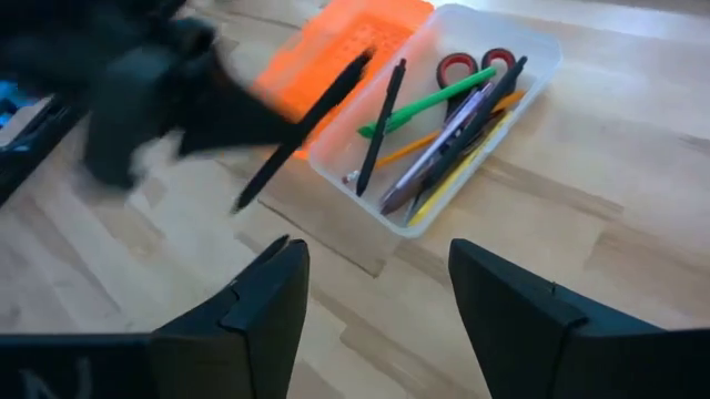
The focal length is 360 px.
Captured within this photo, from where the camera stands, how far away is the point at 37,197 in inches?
20.51

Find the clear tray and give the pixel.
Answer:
[382, 216]

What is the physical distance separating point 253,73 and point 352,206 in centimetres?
25.7

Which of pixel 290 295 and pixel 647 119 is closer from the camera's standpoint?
pixel 290 295

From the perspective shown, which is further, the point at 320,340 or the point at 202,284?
the point at 202,284

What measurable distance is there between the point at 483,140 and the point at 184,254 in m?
0.320

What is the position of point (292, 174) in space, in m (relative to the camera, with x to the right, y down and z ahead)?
(-0.064, -0.027, 0.382)

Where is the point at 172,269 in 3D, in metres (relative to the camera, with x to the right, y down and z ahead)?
(-0.191, 0.074, 0.382)

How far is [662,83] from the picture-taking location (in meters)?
0.298

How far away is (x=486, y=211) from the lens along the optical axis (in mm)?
301

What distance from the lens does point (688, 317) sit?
230 mm

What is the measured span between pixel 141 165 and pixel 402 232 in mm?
372

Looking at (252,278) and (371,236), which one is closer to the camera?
(252,278)

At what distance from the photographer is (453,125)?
310 mm

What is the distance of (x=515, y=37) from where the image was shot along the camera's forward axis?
14.40 inches

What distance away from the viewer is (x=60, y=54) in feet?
0.414

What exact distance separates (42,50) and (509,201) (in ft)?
0.984

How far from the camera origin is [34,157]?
556mm
